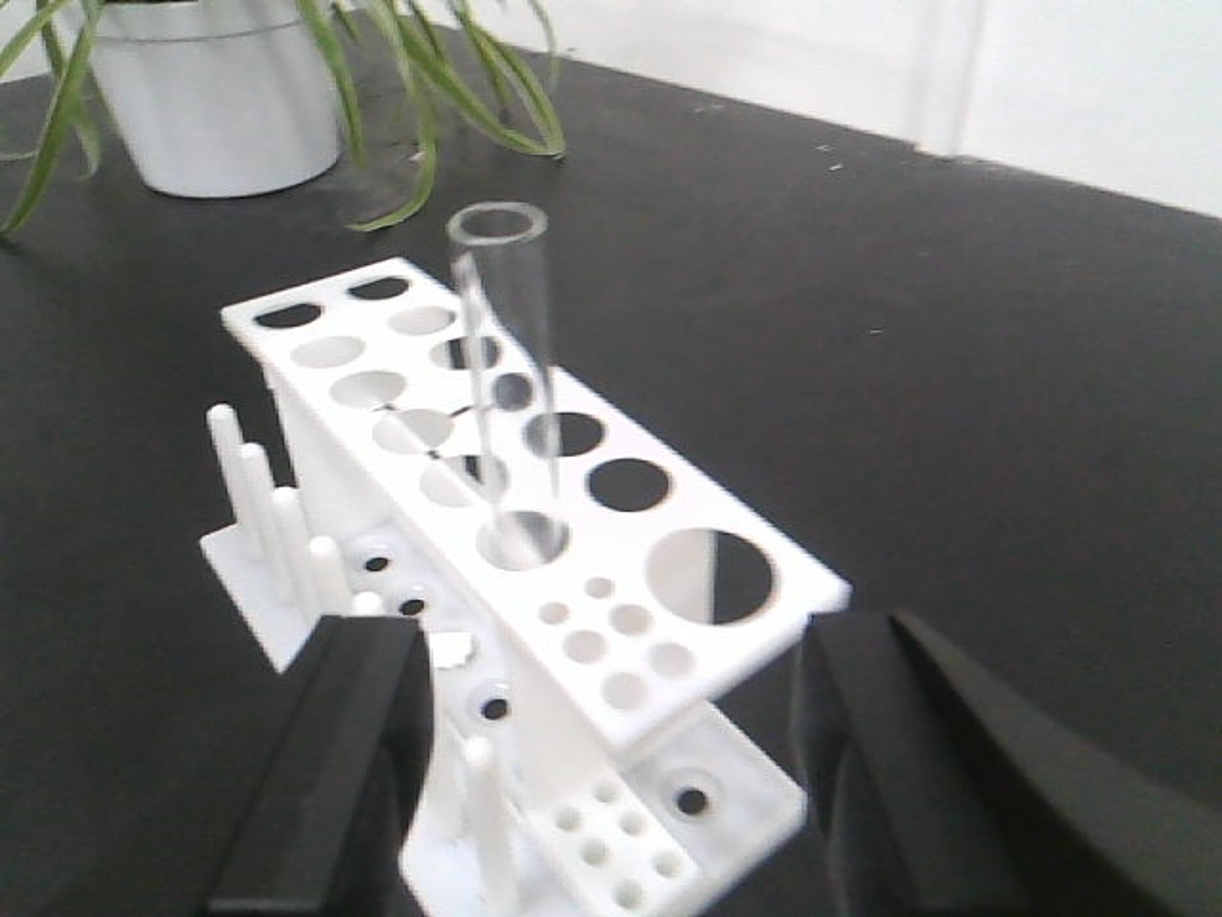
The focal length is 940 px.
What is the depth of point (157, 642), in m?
0.335
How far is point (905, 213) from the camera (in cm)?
64.2
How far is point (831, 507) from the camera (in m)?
0.391
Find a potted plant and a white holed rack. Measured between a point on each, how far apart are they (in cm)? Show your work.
Potted plant: pixel (222, 90), depth ≈ 61.7 cm
White holed rack: pixel (592, 791), depth ≈ 26.7 cm
Offset across the image ≈ 40.5 cm
Depth offset = 61.7 - 26.7 = 35.0 cm
Distance = √(offset across the image² + depth offset²) = √(40.5² + 35.0²) = 53.5 cm
